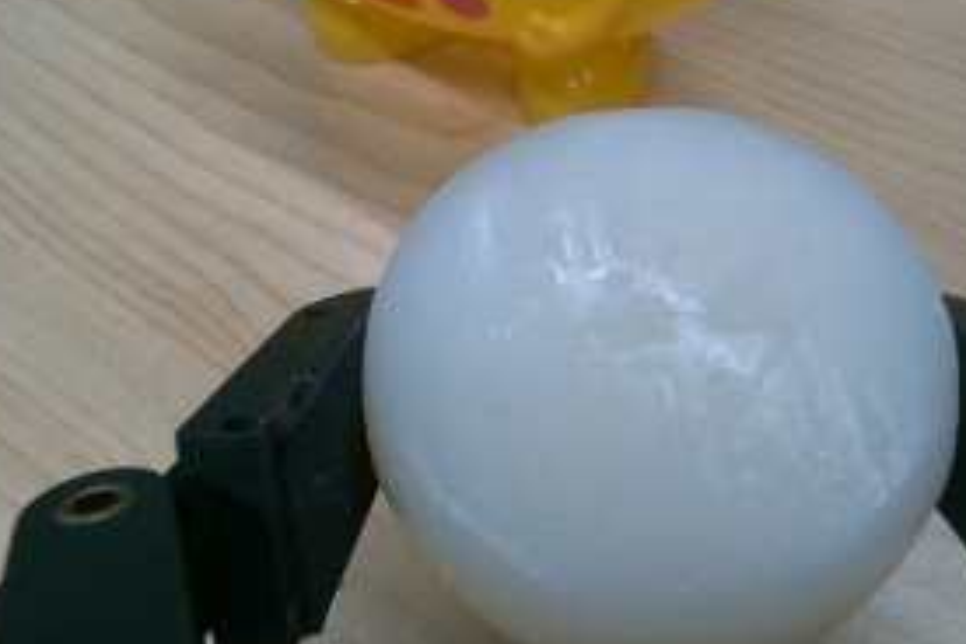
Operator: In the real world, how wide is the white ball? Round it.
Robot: 6 cm
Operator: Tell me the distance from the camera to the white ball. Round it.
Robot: 7 cm
